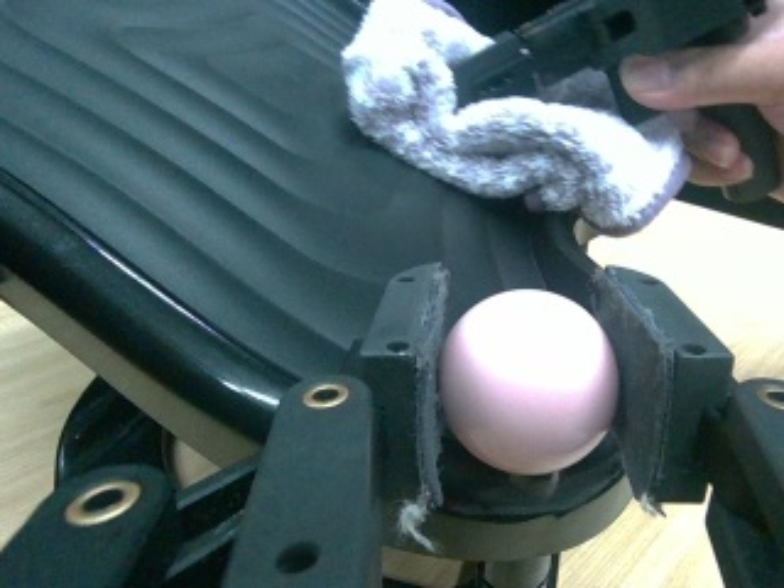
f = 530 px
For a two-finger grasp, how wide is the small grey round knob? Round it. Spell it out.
small grey round knob not found
